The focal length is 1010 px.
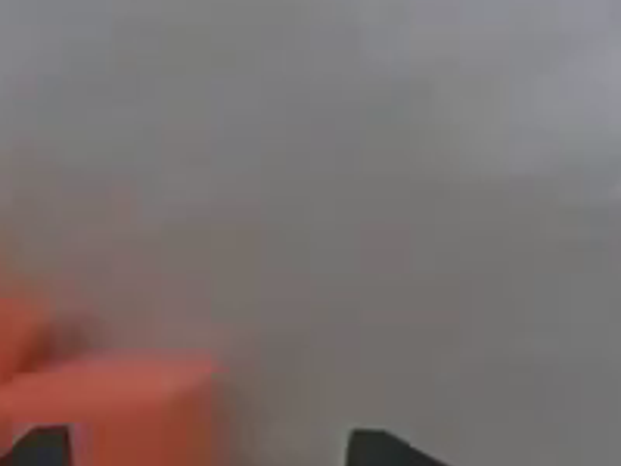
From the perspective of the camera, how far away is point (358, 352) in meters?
0.173

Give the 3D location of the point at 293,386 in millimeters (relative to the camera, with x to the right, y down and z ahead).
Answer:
(-3, 26, 173)

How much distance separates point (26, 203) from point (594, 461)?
10.5 centimetres

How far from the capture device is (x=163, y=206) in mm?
168

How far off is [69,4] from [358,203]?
0.189 feet

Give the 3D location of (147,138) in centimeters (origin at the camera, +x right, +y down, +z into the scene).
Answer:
(-2.8, -1.6, 16.7)

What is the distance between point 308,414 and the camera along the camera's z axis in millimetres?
173

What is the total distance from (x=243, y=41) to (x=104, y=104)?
25 mm

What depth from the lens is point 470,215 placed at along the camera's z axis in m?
0.171

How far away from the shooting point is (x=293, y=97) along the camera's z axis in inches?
6.60

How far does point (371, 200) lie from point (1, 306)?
63mm

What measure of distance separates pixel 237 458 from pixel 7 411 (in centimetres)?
4.6

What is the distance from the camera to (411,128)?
0.169 meters

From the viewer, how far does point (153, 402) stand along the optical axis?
0.141 meters

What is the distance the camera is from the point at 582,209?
0.172 meters

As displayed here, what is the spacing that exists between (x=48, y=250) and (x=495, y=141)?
0.248ft

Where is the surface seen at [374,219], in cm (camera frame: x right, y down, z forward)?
(1.0, -0.2, 17.0)

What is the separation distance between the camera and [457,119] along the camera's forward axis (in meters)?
0.169
